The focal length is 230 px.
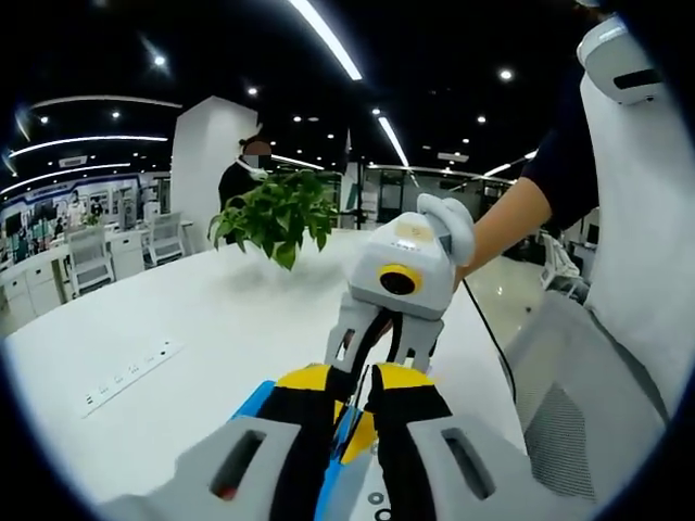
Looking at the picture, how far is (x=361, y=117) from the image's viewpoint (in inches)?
150.95

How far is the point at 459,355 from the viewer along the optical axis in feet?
1.190

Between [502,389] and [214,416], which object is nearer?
[214,416]

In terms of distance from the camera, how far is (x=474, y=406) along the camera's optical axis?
0.799 ft

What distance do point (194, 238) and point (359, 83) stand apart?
3234 millimetres

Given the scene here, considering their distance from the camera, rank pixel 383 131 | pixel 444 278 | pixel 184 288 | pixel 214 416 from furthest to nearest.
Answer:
pixel 383 131
pixel 184 288
pixel 214 416
pixel 444 278

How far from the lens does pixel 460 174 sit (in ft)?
16.380

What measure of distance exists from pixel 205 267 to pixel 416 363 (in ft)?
2.869

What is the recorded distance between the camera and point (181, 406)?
20.0 cm

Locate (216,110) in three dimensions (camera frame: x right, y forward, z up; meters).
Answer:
(-1.883, 2.255, 2.098)

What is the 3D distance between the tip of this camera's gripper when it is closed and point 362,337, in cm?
4.9

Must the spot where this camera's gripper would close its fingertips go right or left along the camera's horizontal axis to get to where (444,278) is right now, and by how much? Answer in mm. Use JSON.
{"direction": "right", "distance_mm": 54}

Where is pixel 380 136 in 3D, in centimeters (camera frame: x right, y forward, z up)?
(63.1, 460.0, 281.3)

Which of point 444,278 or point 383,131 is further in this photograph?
point 383,131

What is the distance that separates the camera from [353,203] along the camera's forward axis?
2028mm

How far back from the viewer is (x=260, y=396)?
212 mm

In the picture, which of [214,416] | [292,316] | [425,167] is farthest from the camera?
[425,167]

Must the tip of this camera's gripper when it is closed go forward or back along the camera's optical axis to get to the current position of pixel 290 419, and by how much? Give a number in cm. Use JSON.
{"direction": "back", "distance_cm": 5.1}

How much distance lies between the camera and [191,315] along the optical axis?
17.05 inches

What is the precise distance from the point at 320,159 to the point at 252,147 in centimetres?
410.1

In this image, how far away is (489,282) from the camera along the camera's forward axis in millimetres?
3109

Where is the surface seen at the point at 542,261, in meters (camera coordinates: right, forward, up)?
(4.343, 3.935, 0.008)

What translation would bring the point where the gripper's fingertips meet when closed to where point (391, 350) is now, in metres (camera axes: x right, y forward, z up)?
(0.026, 0.047, -0.008)

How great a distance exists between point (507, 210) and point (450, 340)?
28.8 cm

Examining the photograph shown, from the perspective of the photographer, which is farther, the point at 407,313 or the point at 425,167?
the point at 425,167

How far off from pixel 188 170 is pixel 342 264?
303.2 cm

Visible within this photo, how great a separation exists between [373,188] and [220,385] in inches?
222.16
